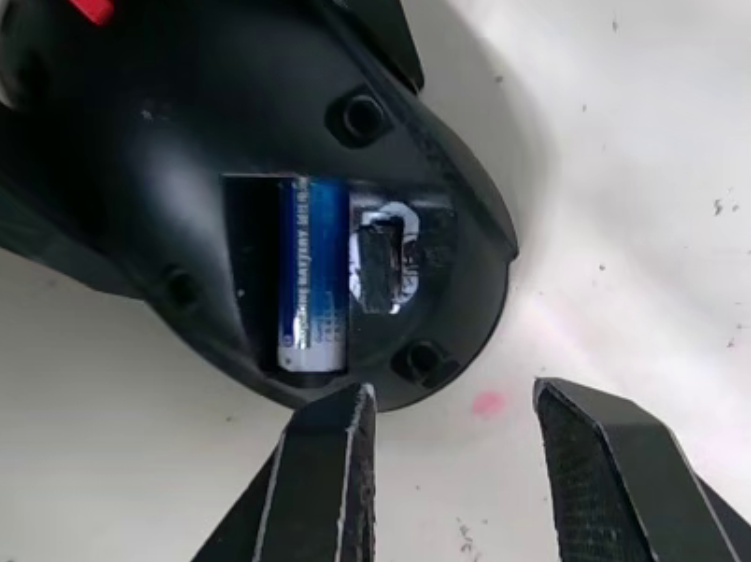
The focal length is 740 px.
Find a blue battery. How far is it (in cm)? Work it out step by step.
Pixel: (314, 271)
Opposite edges: (311, 372), (316, 180)
Apparent size = √((316 − 311)² + (372 − 180)²) = 192 px
True size ≈ 3.2 cm
Distance = focal length × true size / apparent size = 740 × 3.2 / 192 = 12.3 cm
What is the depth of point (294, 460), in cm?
7.4
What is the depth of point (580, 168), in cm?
13.0
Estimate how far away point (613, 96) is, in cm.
12.7
